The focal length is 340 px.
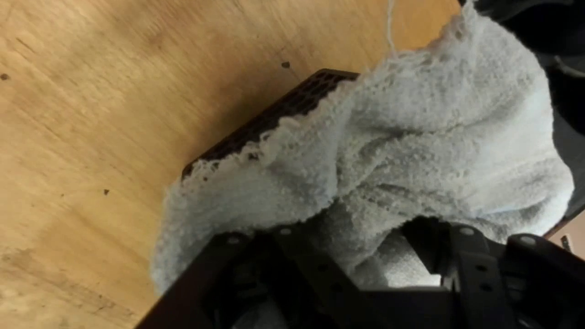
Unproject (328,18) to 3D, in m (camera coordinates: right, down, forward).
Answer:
(0.026, -0.111, 0.252)

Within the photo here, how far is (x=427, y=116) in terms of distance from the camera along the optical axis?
0.373ft

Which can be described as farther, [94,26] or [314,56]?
[314,56]

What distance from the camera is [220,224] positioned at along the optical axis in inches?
4.68

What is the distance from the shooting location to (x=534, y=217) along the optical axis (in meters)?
0.14

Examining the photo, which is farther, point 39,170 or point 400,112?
point 39,170

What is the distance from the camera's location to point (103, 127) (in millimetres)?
233

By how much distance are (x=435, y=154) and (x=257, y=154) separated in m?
0.06

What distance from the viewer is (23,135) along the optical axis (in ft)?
0.73

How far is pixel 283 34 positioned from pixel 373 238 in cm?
17.5

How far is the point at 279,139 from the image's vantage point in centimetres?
11.6

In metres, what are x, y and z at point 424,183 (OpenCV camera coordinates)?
(0.047, 0.006, 0.122)

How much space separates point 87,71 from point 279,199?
179mm

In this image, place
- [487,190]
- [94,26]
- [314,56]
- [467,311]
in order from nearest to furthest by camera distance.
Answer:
[467,311] → [487,190] → [94,26] → [314,56]

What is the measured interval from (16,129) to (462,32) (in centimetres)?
26.1

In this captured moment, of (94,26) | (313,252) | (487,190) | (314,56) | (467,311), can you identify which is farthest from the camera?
(314,56)

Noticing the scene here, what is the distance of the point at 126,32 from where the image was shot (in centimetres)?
21.9

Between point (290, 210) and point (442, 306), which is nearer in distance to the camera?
point (442, 306)

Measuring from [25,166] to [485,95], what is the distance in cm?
27.3

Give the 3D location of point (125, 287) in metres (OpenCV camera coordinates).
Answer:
(-0.139, 0.100, 0.277)

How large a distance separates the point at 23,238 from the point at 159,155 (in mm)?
113

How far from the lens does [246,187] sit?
11.8 cm

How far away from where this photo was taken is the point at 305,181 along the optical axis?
118 millimetres
